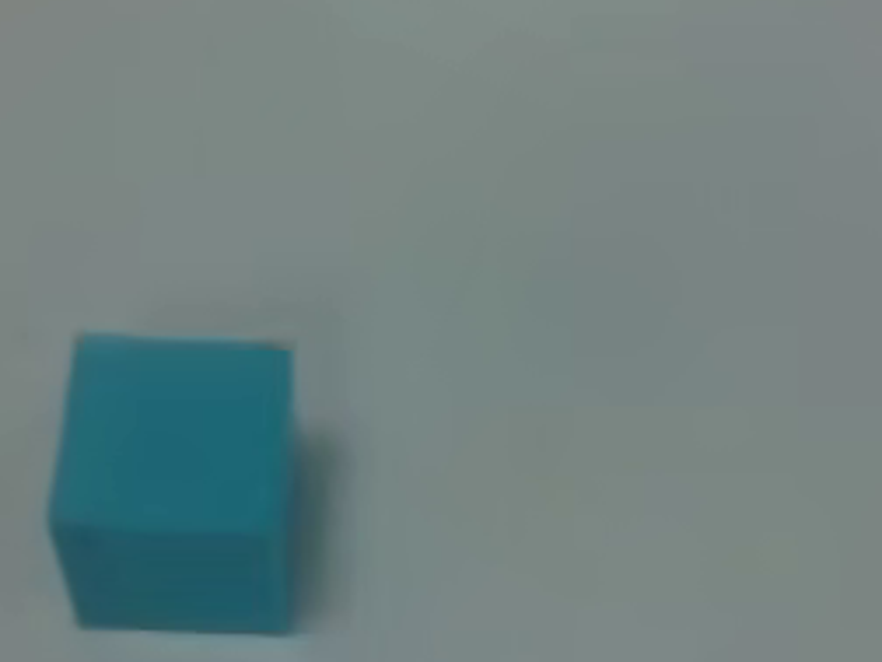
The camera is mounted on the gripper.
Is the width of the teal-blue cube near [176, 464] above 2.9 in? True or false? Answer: false
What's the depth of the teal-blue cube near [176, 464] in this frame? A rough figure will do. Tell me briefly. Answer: The teal-blue cube near [176, 464] has a depth from the camera of 15 in.
